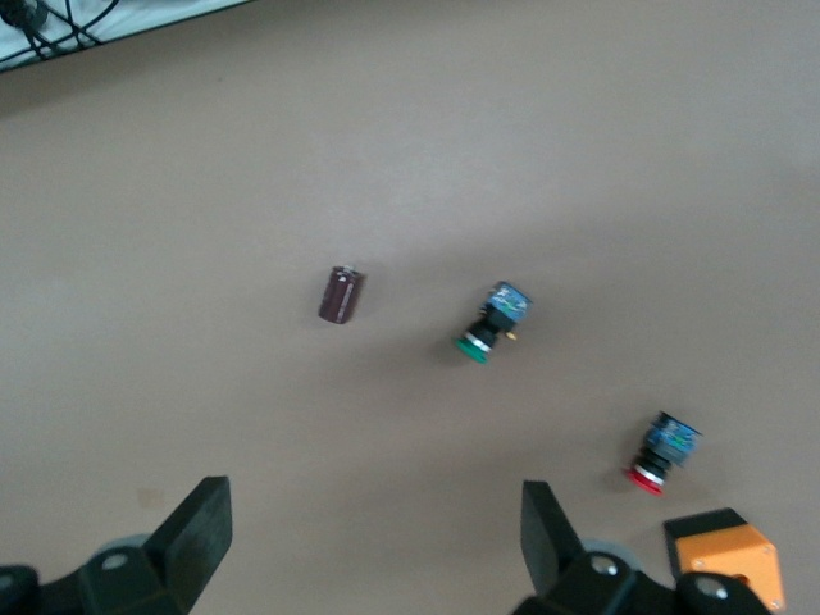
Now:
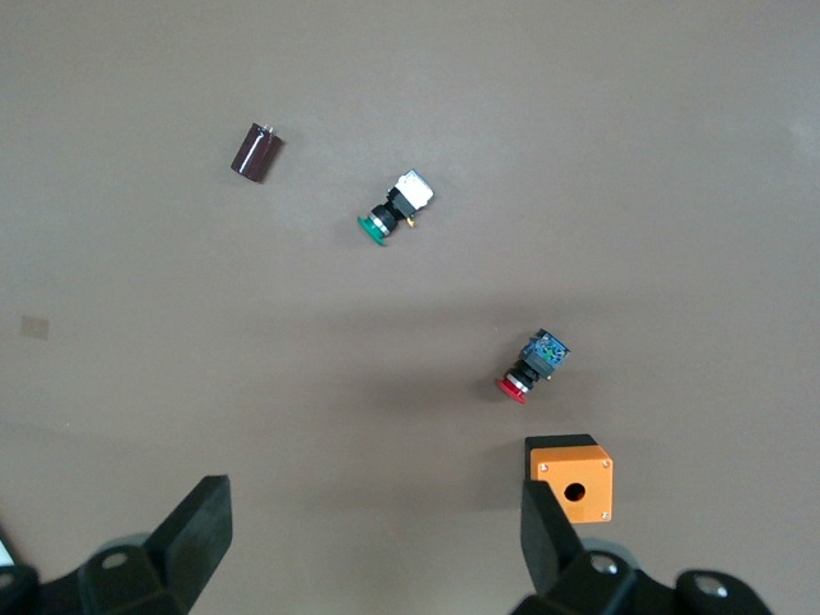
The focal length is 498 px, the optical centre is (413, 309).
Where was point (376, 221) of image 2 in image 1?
[474, 340]
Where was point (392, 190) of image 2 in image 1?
[486, 306]
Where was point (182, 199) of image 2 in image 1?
[272, 351]
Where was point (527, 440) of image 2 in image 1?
[666, 525]
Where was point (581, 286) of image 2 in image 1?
[696, 361]
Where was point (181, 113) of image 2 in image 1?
[257, 269]
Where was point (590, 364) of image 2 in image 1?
[719, 437]
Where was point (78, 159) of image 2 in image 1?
[165, 332]
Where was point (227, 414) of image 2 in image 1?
[353, 551]
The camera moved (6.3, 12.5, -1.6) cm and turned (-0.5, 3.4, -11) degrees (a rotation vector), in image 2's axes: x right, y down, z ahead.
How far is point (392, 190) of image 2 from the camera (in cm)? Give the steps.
Same point in image 1: (486, 306)
Lens distortion: small
Without the rotation = (486, 306) rotated by (0.5, -3.4, 11) degrees = (456, 313)
Disparity in y = 313 - 190 = 123 px
Pixels from centre = 313 - 309 = 4 px
Depth = (focal length · move down - pixels from centre · move ahead) / disparity = (498 · 12.5 - 4 · (-1.6)) / 123 = (6225 - (-6.4)) / 123 = 6231.4 / 123 = 50.7 cm
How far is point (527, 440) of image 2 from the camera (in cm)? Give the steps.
Same point in image 1: (666, 525)
Lens distortion: small
Without the rotation = (666, 525) rotated by (0.5, -3.4, 11) degrees = (586, 555)
Disparity in y = 555 - 440 = 115 px
Pixels from centre = 555 - 309 = 246 px
Depth = (focal length · move down - pixels from centre · move ahead) / disparity = (498 · 12.5 - 246 · (-1.6)) / 115 = (6225 - (-393.6)) / 115 = 6618.6 / 115 = 57.6 cm
